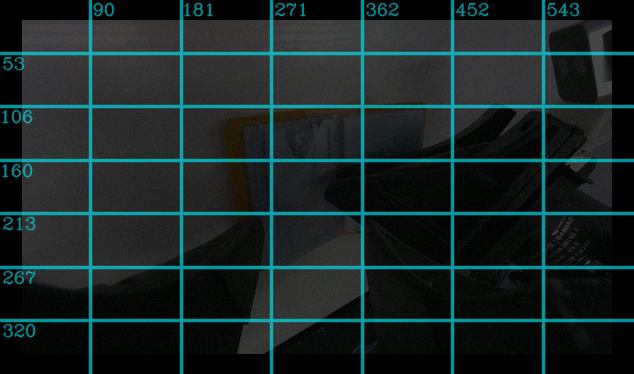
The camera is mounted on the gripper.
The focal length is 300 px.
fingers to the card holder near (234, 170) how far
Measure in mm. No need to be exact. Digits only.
63
